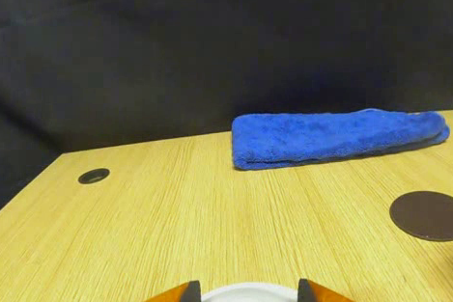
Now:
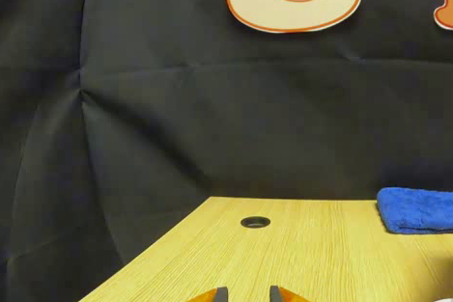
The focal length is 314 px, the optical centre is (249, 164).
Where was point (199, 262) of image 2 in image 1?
[27, 231]
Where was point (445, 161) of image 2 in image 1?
[306, 79]
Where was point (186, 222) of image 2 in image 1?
[29, 188]
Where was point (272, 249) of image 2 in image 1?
[99, 205]
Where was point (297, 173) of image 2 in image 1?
[138, 115]
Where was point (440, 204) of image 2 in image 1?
[303, 128]
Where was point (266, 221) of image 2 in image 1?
[105, 173]
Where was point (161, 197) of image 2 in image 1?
[14, 165]
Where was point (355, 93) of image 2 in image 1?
[184, 17]
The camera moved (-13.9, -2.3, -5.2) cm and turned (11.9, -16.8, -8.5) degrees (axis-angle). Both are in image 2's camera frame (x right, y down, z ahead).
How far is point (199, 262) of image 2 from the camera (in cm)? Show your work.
Same point in image 1: (27, 231)
Lens distortion: too large to triangulate
Depth ≈ 43.6 cm
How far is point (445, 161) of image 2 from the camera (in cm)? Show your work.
Same point in image 1: (306, 79)
Lens distortion: too large to triangulate
Depth ≈ 57.5 cm
